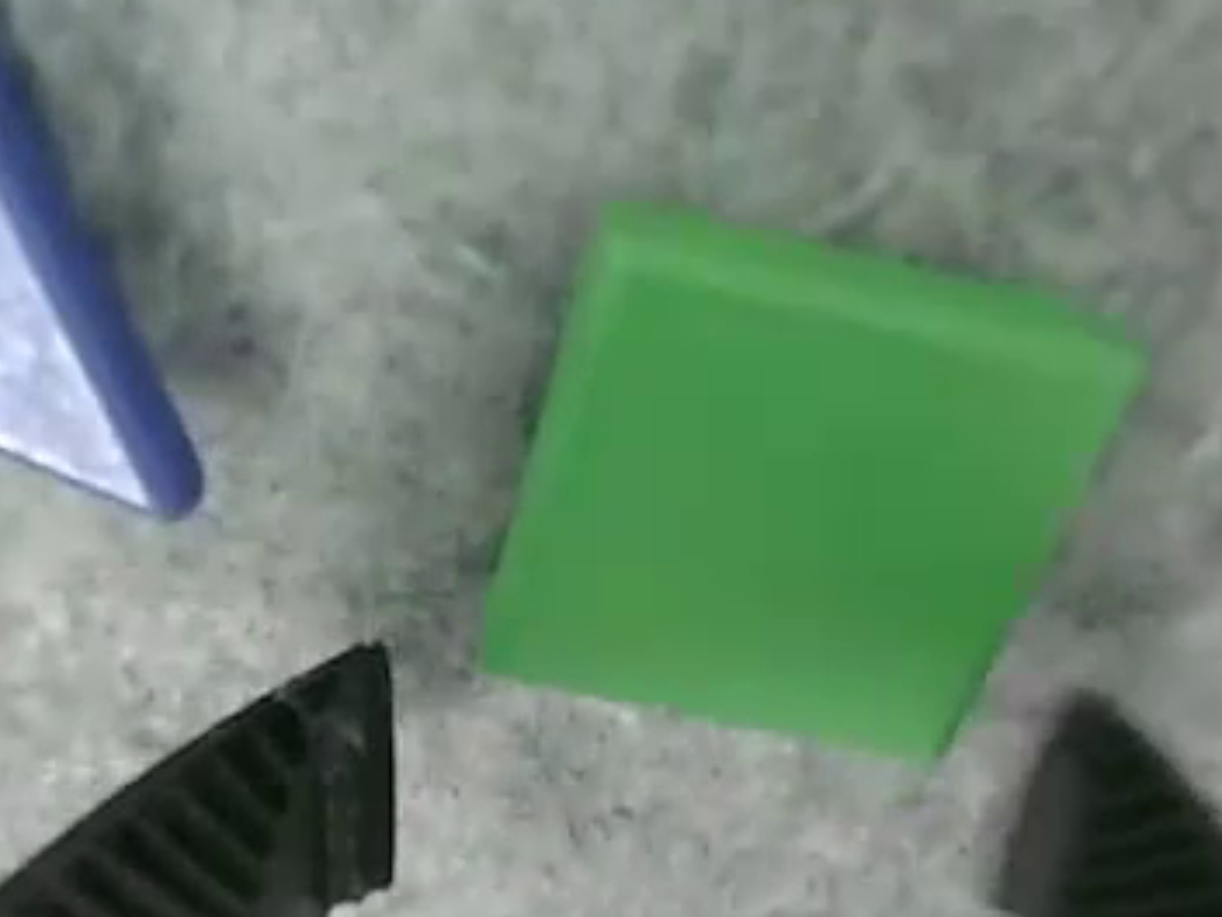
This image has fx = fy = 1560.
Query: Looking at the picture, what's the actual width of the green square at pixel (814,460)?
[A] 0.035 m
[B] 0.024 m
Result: A
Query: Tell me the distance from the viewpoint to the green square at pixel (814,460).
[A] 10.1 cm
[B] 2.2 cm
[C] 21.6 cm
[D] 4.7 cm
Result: A
